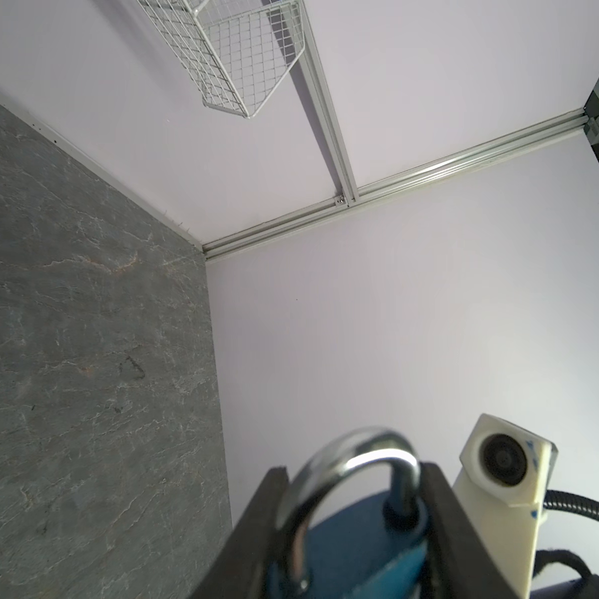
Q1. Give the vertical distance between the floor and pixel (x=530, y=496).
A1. approx. 42.6 cm

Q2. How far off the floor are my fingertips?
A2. approx. 36.2 cm

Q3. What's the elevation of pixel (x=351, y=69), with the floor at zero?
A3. approx. 43.9 cm

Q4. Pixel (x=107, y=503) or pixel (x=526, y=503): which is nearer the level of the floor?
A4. pixel (x=107, y=503)

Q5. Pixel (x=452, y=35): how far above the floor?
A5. approx. 60.4 cm

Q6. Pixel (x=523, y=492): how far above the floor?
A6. approx. 42.4 cm

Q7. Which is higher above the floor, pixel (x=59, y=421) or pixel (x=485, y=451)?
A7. pixel (x=485, y=451)

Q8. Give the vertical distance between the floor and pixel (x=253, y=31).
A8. approx. 32.1 cm

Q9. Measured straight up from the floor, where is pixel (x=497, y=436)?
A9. approx. 42.2 cm

